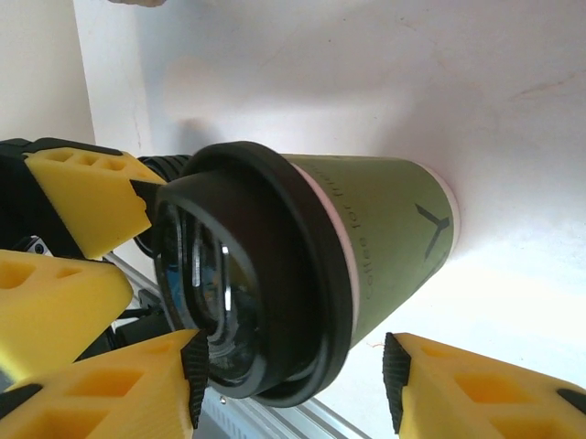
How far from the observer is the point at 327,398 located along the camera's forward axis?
0.887 ft

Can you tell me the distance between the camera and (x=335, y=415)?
0.875ft

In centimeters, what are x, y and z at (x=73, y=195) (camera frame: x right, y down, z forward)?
(-9.9, -1.1, 16.2)

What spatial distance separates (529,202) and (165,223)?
14.3 centimetres

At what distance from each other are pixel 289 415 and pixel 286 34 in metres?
0.304

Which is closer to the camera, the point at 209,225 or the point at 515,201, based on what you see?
the point at 209,225

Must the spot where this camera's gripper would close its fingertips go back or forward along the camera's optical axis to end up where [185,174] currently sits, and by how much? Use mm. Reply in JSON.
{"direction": "forward", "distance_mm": 31}

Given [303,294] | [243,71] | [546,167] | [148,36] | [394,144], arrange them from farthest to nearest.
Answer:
[148,36]
[243,71]
[394,144]
[546,167]
[303,294]

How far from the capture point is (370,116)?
19.6cm

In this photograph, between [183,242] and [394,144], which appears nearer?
[183,242]

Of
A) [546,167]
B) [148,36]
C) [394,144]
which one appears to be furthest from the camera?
[148,36]

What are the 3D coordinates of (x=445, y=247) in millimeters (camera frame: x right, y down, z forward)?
(66, 12, 155)

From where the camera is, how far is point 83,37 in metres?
0.544

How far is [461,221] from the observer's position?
0.559ft

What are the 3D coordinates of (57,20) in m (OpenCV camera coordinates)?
(-0.397, -0.338, 0.604)

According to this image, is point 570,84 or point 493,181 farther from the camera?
point 493,181

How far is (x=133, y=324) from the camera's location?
452mm

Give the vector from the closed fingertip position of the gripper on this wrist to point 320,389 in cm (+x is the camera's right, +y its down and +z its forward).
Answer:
(0.7, 1.3, 0.4)

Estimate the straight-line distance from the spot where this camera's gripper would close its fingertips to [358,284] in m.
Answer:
0.023

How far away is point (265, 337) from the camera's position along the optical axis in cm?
8.7

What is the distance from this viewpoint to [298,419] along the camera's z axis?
0.306 m

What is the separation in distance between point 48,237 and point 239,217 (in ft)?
0.443

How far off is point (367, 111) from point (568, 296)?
0.126 metres

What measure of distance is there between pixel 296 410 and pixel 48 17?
0.709 m

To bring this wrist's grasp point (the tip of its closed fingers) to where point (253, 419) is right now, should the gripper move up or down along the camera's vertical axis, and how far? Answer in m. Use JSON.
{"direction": "down", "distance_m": 0.171}

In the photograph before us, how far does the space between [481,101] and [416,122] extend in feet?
0.102

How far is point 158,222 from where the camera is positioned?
121mm
